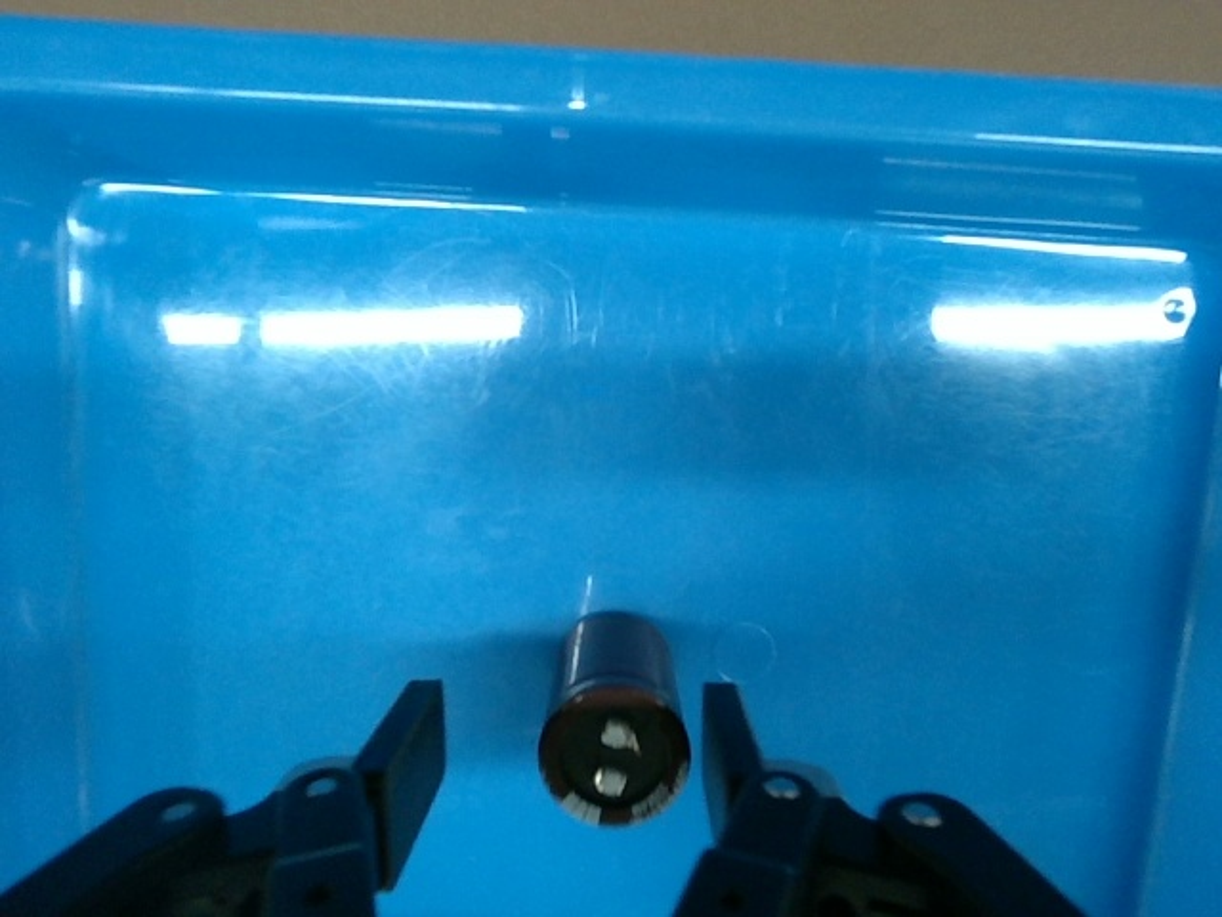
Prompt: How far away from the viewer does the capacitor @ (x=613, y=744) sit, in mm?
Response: 146 mm

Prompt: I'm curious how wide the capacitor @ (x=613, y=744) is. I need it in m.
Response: 0.027 m

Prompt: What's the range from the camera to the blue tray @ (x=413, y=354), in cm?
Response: 18.0 cm

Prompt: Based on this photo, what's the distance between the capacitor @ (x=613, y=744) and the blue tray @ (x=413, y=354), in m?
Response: 0.101 m

